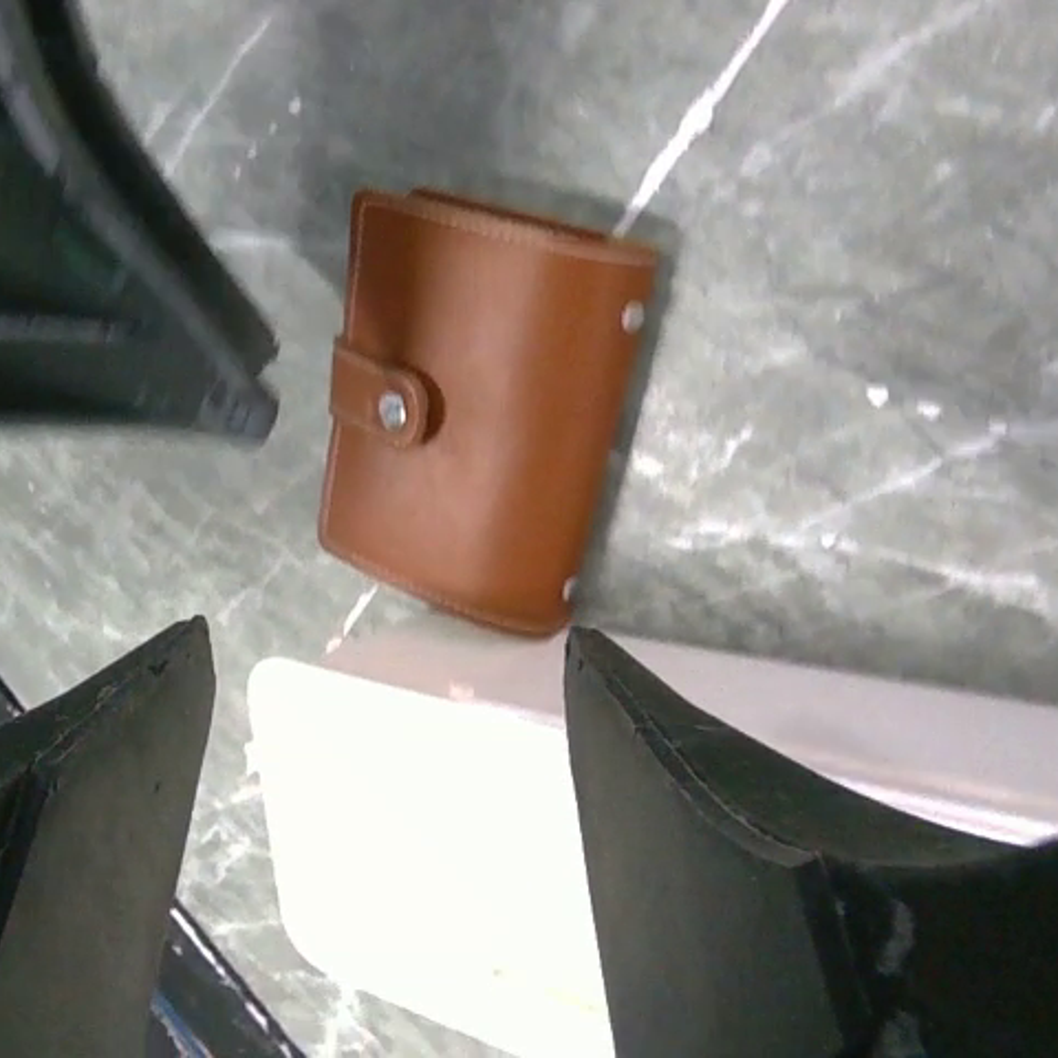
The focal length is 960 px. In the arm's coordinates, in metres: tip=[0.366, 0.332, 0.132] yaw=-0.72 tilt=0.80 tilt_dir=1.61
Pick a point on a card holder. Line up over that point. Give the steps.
Card holder: at (497, 296)
Going straight down, the gripper lands at: (670, 476)
Offset right in the picture ≈ -0.037 m
Offset up in the picture ≈ 0.044 m
Picture right, in the arm's axes = (cos(yaw), sin(yaw)) = (cos(-0.72), sin(-0.72)) = (0.752, -0.659)
Picture up, in the arm's axes = (-sin(yaw), cos(yaw)) = (0.659, 0.752)
Move = offset right × picture right + offset up × picture up = -0.037 × (0.752, -0.659) + 0.044 × (0.659, 0.752) = (0.001, 0.057) m
Goal = tip + move = (0.366, 0.332) + (0.001, 0.057) = (0.367, 0.389) m
Length of the move = √(0.001² + 0.057²) = 0.057 m
Lined up already (within 0.02 m)? 0.057 ≥ 0.02, so no
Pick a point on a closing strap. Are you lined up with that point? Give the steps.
Closing strap: at (380, 391)
Going straight down, the gripper lands at: (670, 476)
Offset right in the picture ≈ -0.069 m
Offset up in the picture ≈ 0.018 m
Picture right, in the arm's axes = (cos(yaw), sin(yaw)) = (cos(-0.72), sin(-0.72)) = (0.752, -0.659)
Picture up, in the arm's axes = (-sin(yaw), cos(yaw)) = (0.659, 0.752)
Move = offset right × picture right + offset up × picture up = -0.069 × (0.752, -0.659) + 0.018 × (0.659, 0.752) = (-0.040, 0.059) m
Goal = tip + move = (0.366, 0.332) + (-0.040, 0.059) = (0.326, 0.391) m
Length of the move = √((-0.040)² + 0.059²) = 0.071 m
Lined up (within 0.02 m)? 0.071 ≥ 0.02, so no
